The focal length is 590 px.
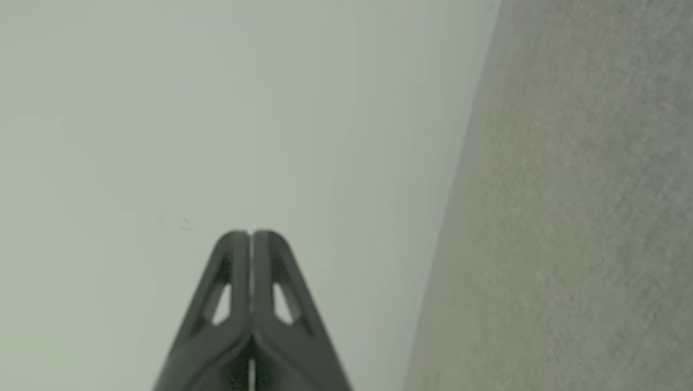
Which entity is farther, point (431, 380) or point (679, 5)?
point (431, 380)

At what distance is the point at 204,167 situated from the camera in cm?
65.0

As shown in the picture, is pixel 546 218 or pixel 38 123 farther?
pixel 38 123

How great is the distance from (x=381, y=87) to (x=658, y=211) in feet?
1.403

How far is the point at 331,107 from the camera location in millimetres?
628

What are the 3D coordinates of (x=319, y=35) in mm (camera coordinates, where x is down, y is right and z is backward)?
(-159, -28, -585)

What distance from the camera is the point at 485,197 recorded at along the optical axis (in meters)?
0.374

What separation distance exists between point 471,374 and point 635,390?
0.533 feet

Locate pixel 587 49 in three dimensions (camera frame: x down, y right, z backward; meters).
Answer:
(-0.061, 0.100, -0.266)

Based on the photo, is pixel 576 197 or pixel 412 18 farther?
pixel 412 18

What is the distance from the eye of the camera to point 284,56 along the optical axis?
59.2cm

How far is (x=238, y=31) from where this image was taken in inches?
22.55

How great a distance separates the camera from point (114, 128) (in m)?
0.614

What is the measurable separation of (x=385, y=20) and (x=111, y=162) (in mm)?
334

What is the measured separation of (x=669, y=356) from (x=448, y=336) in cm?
23.1

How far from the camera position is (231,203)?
2.232 ft

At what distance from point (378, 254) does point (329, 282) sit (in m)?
0.073

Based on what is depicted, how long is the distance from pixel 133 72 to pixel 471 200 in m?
0.377

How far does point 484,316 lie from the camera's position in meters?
0.364

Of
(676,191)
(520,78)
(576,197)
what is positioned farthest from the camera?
(520,78)

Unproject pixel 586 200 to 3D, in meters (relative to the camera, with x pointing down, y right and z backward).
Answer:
(0.002, 0.098, -0.261)

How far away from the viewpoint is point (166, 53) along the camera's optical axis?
0.577 metres

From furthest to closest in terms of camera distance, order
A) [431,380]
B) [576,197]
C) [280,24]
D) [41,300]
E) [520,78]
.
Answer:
1. [41,300]
2. [280,24]
3. [431,380]
4. [520,78]
5. [576,197]
